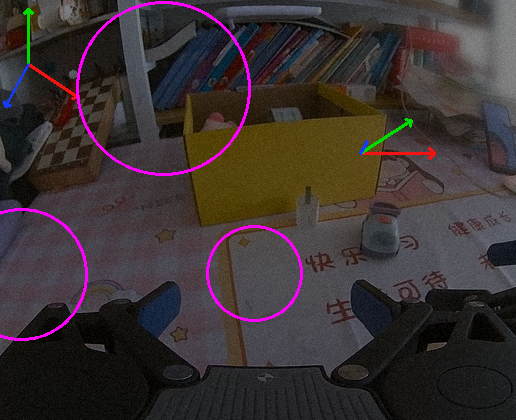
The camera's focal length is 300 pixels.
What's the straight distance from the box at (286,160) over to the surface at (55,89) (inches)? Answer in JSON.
{"value_in": 33.7}
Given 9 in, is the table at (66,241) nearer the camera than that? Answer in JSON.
{"value": false}
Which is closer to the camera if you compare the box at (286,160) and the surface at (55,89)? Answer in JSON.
{"value": "box at (286,160)"}
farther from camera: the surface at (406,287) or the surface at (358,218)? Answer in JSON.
{"value": "surface at (358,218)"}
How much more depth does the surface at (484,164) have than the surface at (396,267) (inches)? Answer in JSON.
{"value_in": 7.3}
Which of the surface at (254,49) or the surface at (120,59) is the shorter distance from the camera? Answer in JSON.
{"value": "surface at (254,49)"}
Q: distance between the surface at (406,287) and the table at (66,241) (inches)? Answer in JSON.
{"value_in": 16.4}
